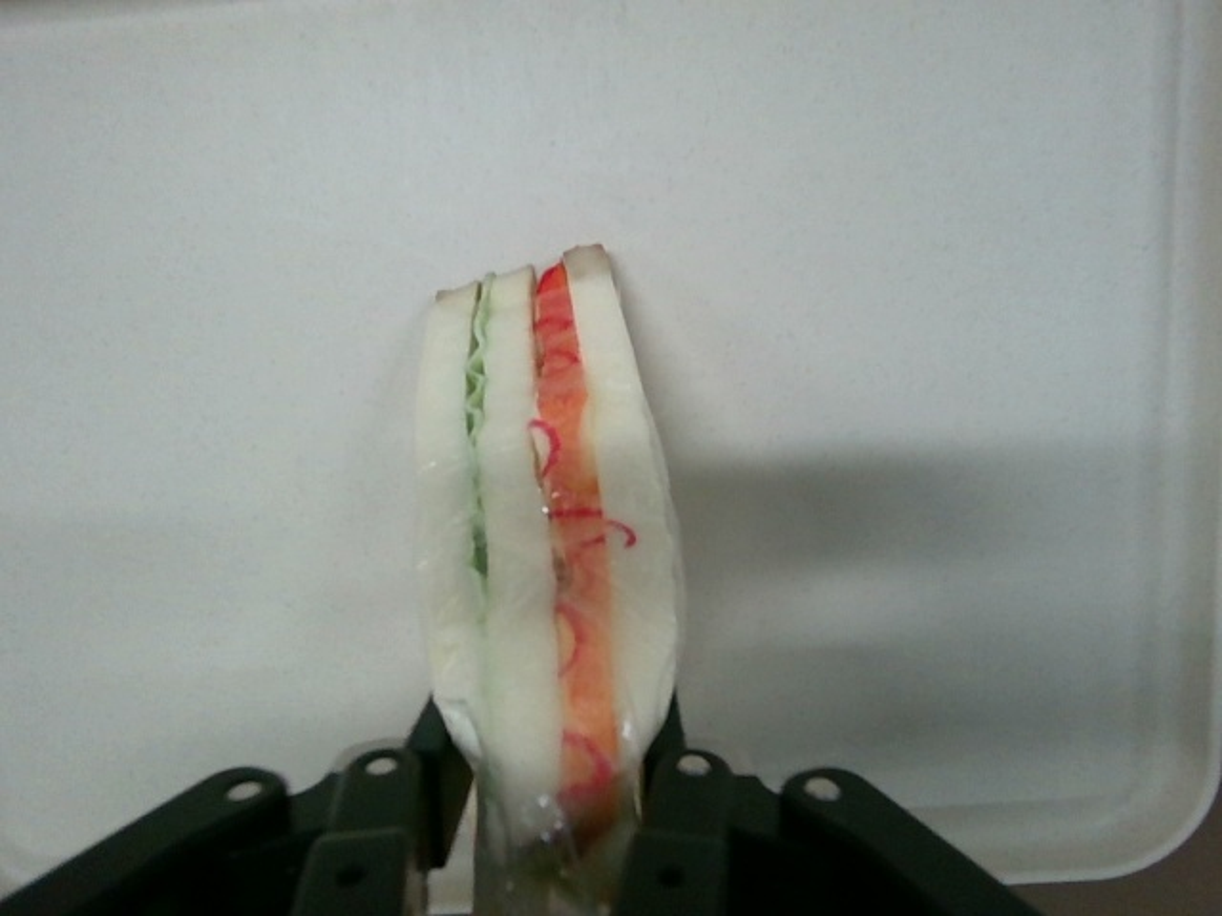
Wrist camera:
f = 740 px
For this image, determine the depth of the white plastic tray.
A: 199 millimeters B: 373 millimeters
A
